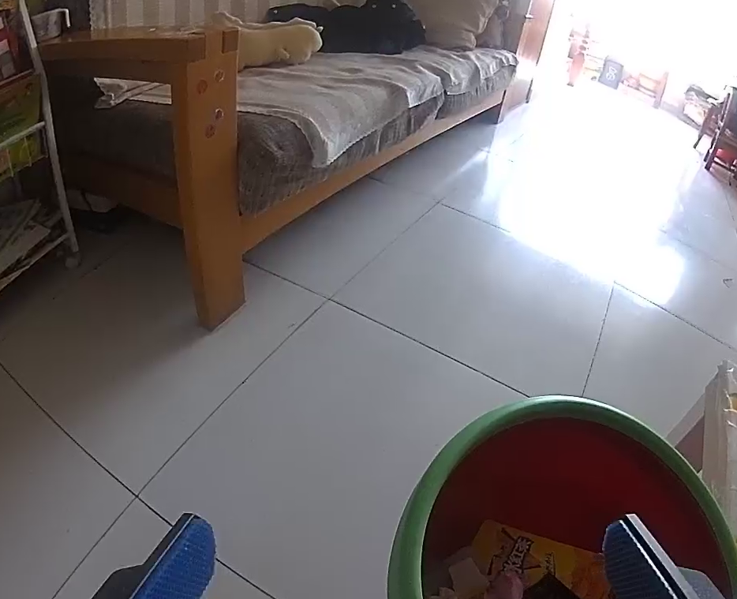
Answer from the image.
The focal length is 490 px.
Tell me how far into the scene point x=158, y=61 sits, measured from the camera.
A: 102 inches
B: 26 inches
C: 65 inches
D: 41 inches
B
does point x=0, y=422 sit closer to the lens than point x=622, y=241 does
A: No
B: Yes
B
What depth does the camera see point x=116, y=247 at?
A: 71 inches
B: 47 inches
C: 31 inches
D: 109 inches
B
What's the range from the camera to point x=326, y=102?
A: 77 inches
B: 39 inches
B
Depth estimate for point x=539, y=48, please.
A: 95 inches
B: 154 inches
A
What's the depth to point x=413, y=173?
A: 65 inches
B: 96 inches
A
Give an estimate of the distance between point x=116, y=247 and point x=413, y=173.
A: 39 inches
B: 71 inches
A
